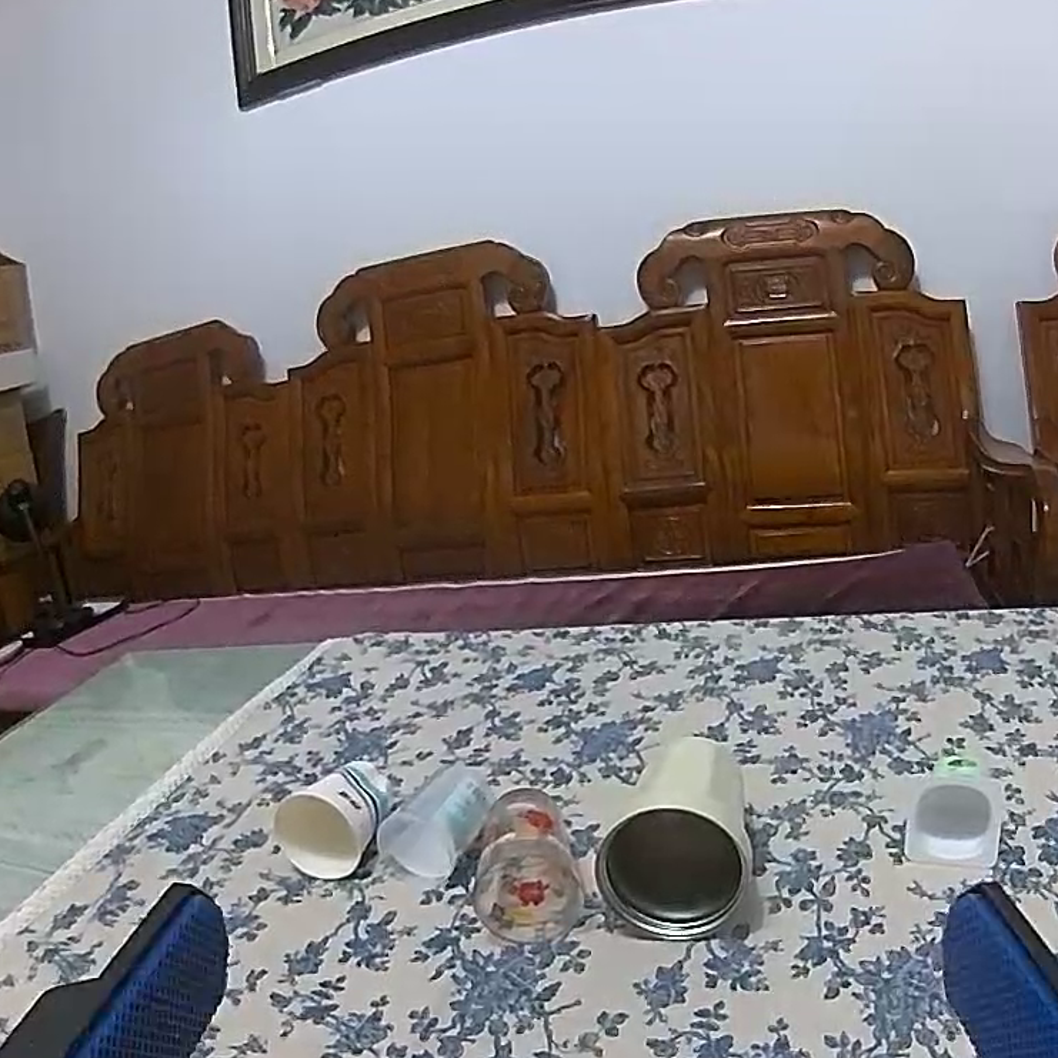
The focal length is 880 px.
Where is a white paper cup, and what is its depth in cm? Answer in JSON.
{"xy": [324, 824], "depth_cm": 60.5}
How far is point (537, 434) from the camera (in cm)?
168.8
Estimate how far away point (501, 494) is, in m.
1.721
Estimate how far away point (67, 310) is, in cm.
194.4
